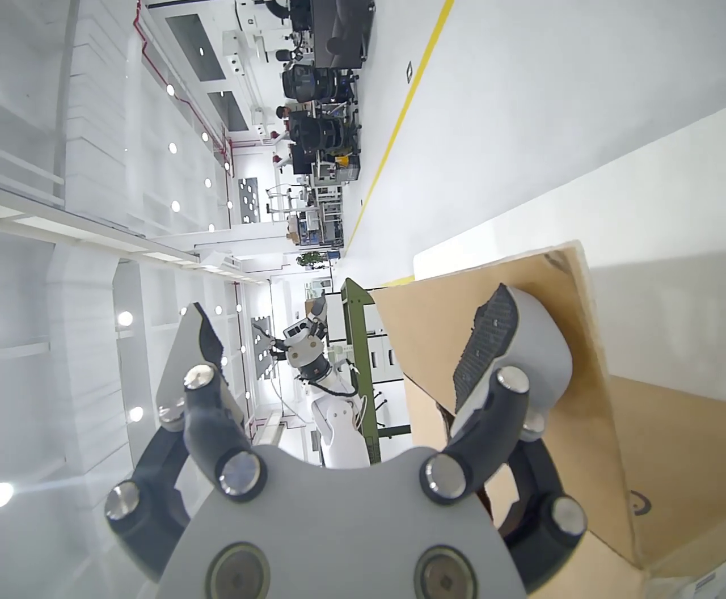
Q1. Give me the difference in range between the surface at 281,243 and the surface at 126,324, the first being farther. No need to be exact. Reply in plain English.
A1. The gap is 171 cm.

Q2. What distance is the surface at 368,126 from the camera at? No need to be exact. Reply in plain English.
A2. Close to 356 cm.

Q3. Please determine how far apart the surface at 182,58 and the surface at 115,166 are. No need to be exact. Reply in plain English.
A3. Around 310 cm, point to point.

